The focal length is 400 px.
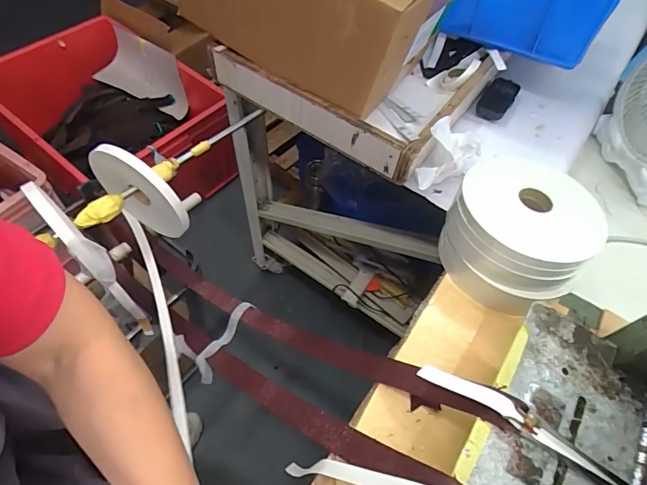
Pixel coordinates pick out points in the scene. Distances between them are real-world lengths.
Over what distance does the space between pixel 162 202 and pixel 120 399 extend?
1.195 feet

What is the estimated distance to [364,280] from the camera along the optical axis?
1098mm

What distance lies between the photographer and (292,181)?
1.621 metres

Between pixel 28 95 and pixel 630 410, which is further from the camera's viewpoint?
pixel 28 95

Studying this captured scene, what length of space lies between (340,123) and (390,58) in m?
0.112

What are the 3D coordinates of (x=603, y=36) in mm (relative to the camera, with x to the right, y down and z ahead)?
(611, -450, 884)

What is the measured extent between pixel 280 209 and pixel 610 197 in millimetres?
721

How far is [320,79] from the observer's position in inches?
30.29

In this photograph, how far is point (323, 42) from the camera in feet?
2.164

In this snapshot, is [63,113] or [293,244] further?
[63,113]

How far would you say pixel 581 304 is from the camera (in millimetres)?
519

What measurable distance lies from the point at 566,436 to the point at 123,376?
35.6 centimetres

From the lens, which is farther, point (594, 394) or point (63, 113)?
point (63, 113)

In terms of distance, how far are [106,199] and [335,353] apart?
1.251 ft

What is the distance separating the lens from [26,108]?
1.598m

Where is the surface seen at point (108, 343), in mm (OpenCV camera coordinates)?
(-151, 71, 284)

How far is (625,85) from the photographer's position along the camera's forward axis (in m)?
0.730

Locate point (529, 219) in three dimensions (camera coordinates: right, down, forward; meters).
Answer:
(0.247, -0.027, 0.485)

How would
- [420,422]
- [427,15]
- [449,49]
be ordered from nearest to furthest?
[420,422]
[427,15]
[449,49]

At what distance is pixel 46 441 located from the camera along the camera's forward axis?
1.172ft

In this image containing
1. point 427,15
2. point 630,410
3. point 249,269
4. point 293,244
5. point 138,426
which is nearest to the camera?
point 138,426

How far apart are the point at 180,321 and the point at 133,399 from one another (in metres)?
0.400

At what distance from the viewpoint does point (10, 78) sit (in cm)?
153.5
